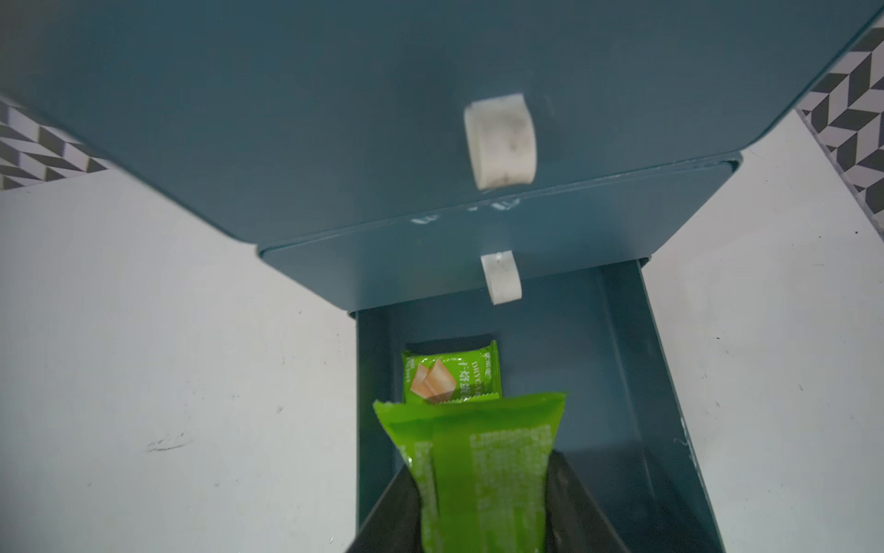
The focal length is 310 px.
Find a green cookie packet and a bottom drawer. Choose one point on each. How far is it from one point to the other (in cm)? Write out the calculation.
Green cookie packet: pixel (449, 377), depth ≈ 23.1 cm
Bottom drawer: pixel (578, 340), depth ≈ 24.5 cm
Offset in the image plane ≈ 10.4 cm
Depth offset = 24.5 − 23.1 = 1.4 cm
Distance = √(offset in the image plane² + depth offset²) = √(10.4² + 1.4²) = 10.5 cm
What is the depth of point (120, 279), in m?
0.297
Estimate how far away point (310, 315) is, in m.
0.272
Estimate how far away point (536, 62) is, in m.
0.070
